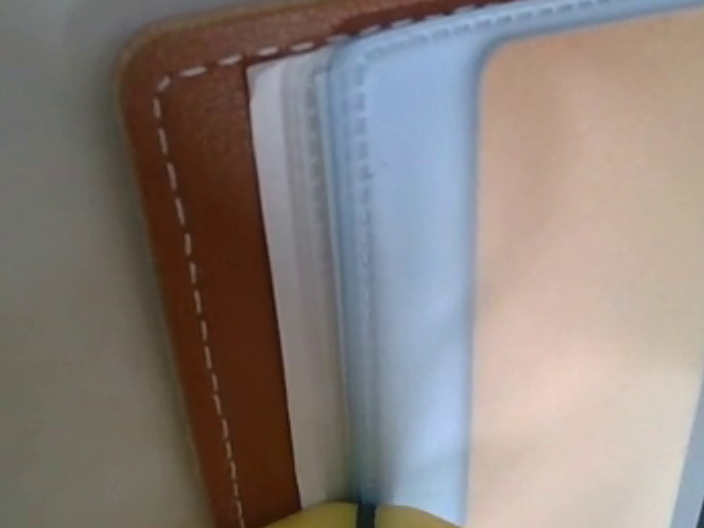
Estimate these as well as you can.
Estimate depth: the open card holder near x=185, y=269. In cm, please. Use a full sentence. From where the picture was taken, the open card holder near x=185, y=269 is about 6.8 centimetres away.
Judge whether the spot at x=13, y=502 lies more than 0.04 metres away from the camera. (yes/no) yes
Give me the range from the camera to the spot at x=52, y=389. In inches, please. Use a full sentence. The camera sees the spot at x=52, y=389 at a depth of 2.7 inches.
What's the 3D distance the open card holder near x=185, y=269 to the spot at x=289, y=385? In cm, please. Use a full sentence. Taking depth into account, the open card holder near x=185, y=269 and the spot at x=289, y=385 are 1.7 centimetres apart.
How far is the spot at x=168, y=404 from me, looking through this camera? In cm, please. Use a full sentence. From where the picture was taken, the spot at x=168, y=404 is about 7.7 centimetres away.
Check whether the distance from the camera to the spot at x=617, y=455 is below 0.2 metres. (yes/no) yes
